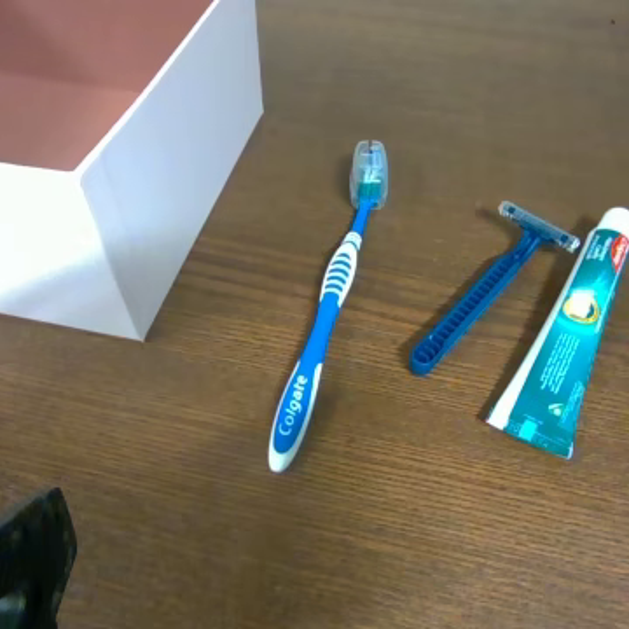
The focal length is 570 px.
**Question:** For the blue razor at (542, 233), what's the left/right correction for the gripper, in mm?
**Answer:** 100 mm to the right

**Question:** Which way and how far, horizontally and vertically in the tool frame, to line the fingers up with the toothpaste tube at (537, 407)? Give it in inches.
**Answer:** 3.1 in to the right; 2.4 in down

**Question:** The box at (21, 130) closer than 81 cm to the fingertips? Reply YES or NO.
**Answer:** YES

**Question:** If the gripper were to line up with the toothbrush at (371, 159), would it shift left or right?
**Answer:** right

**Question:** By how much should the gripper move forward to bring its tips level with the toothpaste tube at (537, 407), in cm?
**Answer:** roughly 12.4 cm

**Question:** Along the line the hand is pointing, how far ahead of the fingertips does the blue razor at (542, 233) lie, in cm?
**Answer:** roughly 21.0 cm

